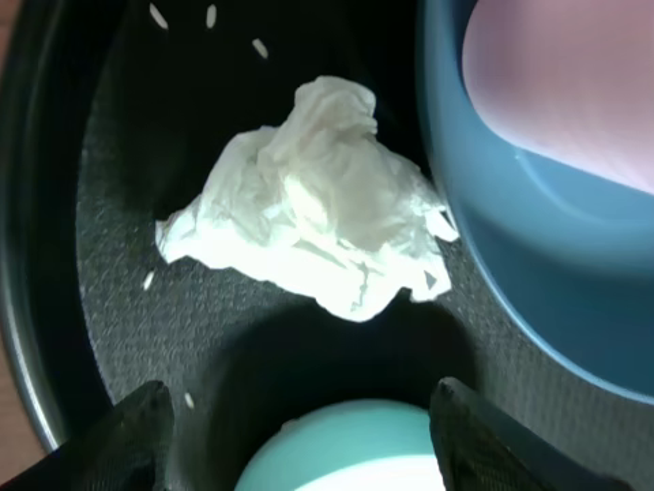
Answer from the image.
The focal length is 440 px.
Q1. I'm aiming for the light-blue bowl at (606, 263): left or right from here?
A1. Right.

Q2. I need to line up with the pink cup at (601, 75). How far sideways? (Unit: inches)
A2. 1.9 in to the right.

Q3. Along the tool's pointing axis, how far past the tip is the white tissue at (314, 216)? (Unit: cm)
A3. 4.3 cm.

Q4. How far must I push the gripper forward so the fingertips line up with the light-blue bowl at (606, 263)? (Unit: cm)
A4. 6.9 cm.

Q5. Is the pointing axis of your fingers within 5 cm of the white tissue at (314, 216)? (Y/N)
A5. Y.

